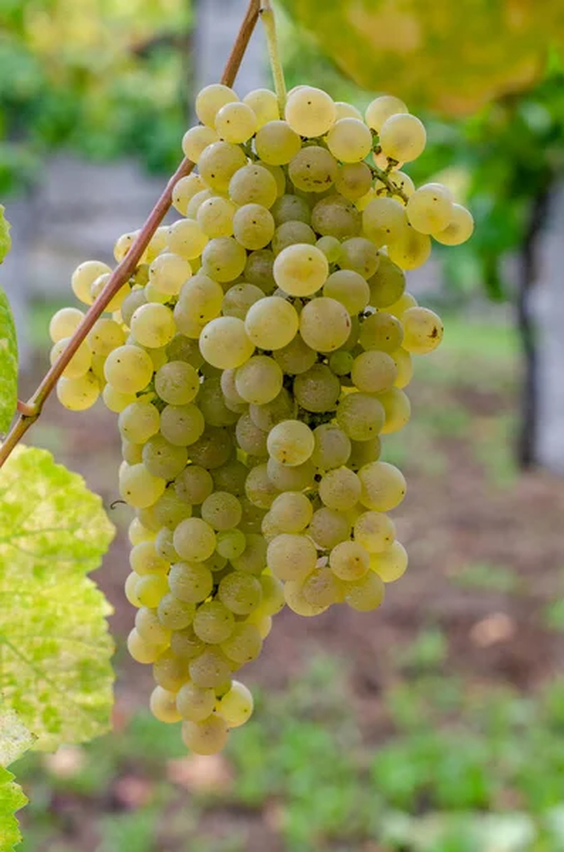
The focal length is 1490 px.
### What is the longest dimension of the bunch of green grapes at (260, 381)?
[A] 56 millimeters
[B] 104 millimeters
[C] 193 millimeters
[C] 193 millimeters

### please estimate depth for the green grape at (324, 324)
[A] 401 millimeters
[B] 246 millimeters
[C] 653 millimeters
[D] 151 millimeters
[A] 401 millimeters

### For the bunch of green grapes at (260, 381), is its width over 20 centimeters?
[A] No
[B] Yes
[A] No

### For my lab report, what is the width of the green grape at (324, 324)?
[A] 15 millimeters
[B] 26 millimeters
[A] 15 millimeters

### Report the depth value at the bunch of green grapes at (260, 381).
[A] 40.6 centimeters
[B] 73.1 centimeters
[A] 40.6 centimeters

